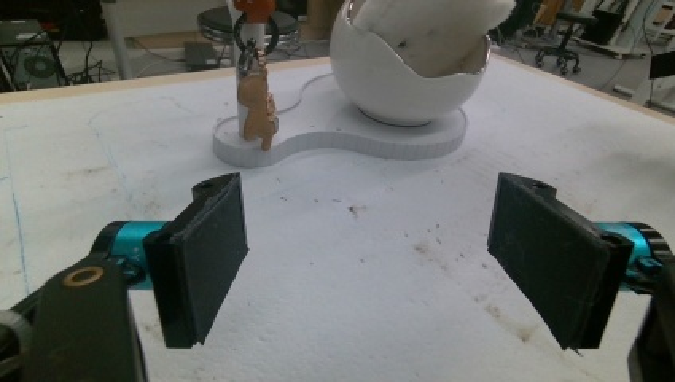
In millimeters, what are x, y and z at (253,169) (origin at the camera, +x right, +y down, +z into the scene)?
(-62, -16, 256)

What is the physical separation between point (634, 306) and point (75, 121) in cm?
41.0

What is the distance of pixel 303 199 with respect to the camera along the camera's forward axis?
23.6 centimetres

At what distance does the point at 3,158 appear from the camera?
0.23 meters

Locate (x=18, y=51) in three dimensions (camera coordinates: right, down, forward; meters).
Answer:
(-1.110, -0.485, 1.195)

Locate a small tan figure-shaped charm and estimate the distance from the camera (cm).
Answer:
(258, 112), 24.0 cm

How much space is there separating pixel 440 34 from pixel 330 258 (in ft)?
0.68

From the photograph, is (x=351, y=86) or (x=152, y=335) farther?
(x=351, y=86)

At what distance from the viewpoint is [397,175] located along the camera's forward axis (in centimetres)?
27.5

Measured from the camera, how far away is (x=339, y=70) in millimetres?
290

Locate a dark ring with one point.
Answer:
(255, 37)

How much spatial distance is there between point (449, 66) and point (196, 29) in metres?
1.76

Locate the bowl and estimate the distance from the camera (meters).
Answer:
(398, 75), 0.258 meters

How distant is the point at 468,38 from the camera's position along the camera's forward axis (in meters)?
0.29

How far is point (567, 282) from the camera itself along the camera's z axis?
75 mm

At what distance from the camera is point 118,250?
3.00 inches

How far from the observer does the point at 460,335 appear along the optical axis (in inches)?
6.69

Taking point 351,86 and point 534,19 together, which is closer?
point 351,86

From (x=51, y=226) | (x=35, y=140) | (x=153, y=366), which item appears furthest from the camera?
(x=35, y=140)

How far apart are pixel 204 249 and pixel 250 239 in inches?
5.05
